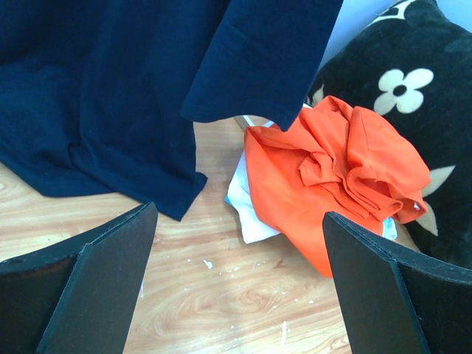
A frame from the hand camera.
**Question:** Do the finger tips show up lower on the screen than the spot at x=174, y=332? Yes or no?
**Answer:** no

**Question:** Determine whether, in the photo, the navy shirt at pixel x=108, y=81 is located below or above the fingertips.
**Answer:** above

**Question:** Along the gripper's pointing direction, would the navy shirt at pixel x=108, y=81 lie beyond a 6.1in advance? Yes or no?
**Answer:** yes

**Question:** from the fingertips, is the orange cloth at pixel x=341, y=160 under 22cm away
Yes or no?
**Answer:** no

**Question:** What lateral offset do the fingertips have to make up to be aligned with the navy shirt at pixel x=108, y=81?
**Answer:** left: 180mm

